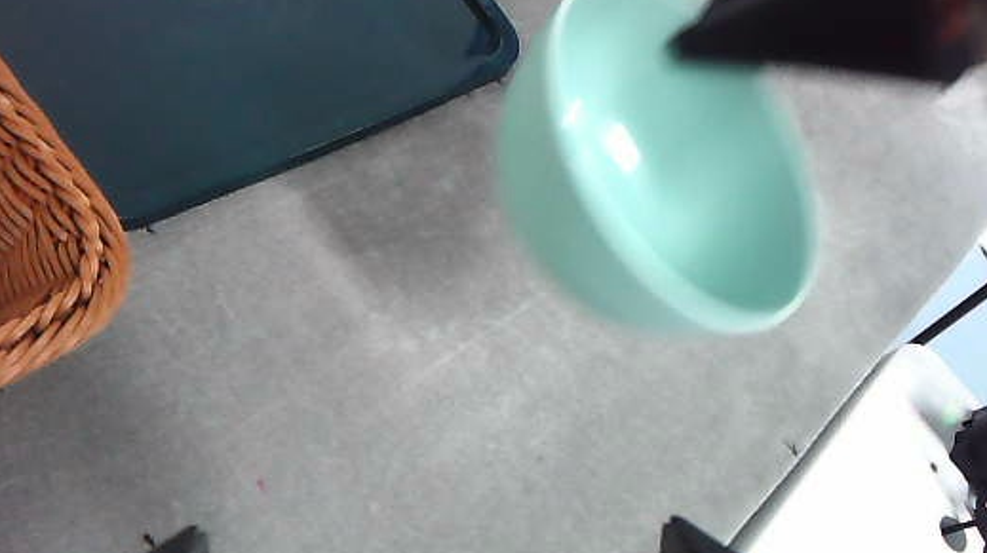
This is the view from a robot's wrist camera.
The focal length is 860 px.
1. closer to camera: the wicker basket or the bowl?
wicker basket
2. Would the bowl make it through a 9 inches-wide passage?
yes
